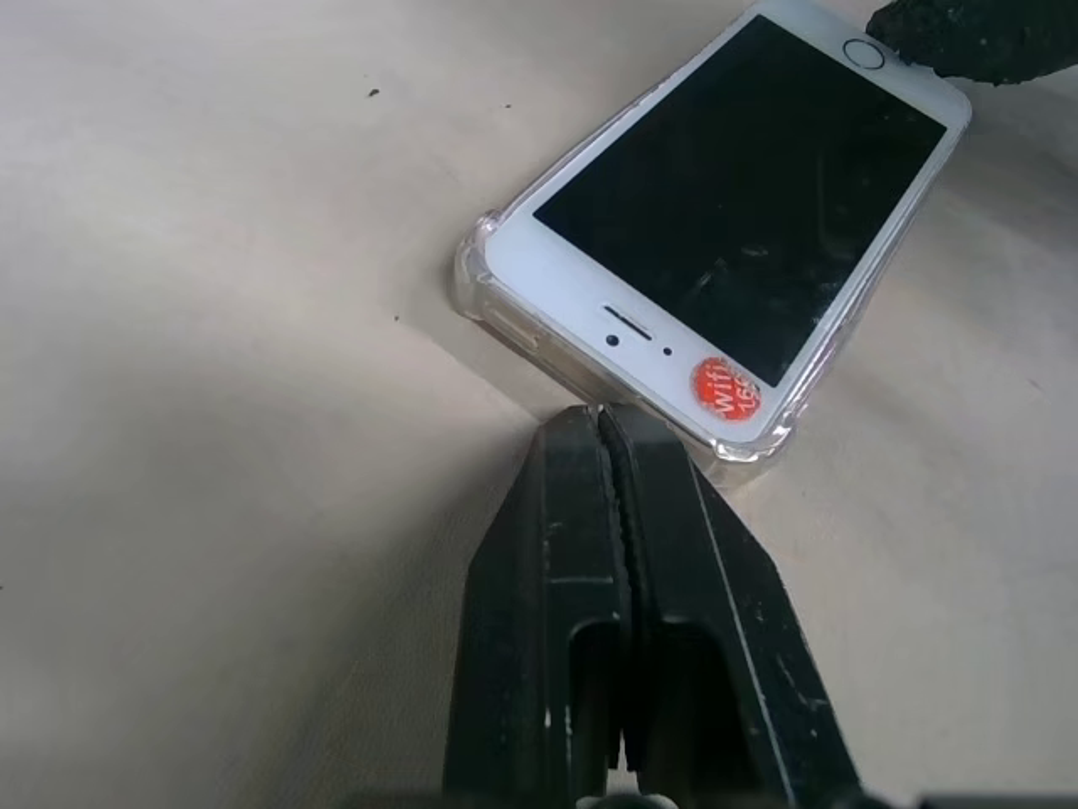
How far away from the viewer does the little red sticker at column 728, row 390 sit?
about 4.2 inches
